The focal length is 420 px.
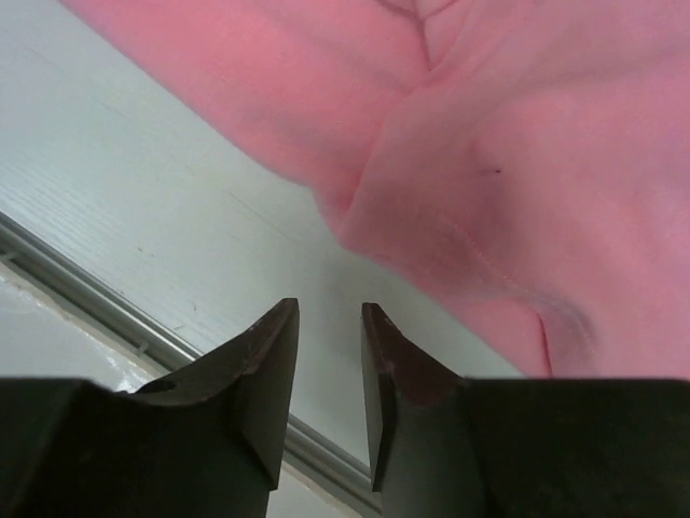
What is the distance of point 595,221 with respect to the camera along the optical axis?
0.469 feet

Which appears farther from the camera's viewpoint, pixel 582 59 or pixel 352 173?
pixel 352 173

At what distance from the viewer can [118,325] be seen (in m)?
0.237

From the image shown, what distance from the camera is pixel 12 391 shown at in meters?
0.034

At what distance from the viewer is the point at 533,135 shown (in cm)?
13.5

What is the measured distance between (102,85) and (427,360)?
169mm

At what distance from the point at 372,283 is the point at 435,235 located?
0.118 ft

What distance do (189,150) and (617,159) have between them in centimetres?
15.6

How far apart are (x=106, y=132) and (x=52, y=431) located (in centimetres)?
18.2

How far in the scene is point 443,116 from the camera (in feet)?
0.443

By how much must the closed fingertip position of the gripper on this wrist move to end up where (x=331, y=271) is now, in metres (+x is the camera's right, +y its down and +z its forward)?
(0.000, -0.014, 0.033)

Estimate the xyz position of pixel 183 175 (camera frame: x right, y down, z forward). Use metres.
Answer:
(-0.069, -0.038, 0.180)

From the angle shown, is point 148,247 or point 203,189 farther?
point 148,247

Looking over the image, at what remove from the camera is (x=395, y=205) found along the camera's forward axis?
0.155 metres

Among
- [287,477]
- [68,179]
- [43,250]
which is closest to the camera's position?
[68,179]

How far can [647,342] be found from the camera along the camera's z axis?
158 mm

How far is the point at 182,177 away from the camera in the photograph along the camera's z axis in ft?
0.593

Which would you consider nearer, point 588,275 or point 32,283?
point 588,275

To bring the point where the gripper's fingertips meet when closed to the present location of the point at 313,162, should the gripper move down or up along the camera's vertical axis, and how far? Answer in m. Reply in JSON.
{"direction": "up", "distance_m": 0.056}

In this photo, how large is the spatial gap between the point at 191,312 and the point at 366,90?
141mm

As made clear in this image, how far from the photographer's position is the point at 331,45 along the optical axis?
0.459ft

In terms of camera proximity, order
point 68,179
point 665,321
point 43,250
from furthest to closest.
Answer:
point 43,250 → point 68,179 → point 665,321

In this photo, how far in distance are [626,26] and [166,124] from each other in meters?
0.159

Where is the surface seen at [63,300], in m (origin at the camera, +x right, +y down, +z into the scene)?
(-0.162, 0.020, 0.239)

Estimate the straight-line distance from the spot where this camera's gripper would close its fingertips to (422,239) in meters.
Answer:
0.045

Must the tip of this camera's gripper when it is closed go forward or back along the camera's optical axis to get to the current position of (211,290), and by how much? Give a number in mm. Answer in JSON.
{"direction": "forward", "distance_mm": 57}

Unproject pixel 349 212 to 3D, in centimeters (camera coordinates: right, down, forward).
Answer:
(0.2, -2.0, 16.2)
